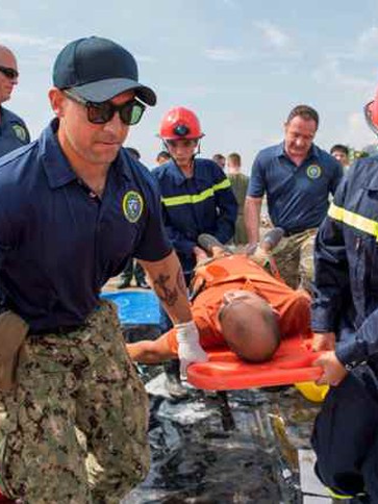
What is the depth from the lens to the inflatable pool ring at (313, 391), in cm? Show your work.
Edge pixels: (294, 386), (326, 394)
Real size across the line of sight ~ 22.7 cm
Apparent size = sqrt((326 - 294)**2 + (394 - 386)**2) = 33 px
Focal length ~ 590 px
Distance from the camera = focal length * real size / apparent size = 590 * 22.7 / 33 = 405.8 cm
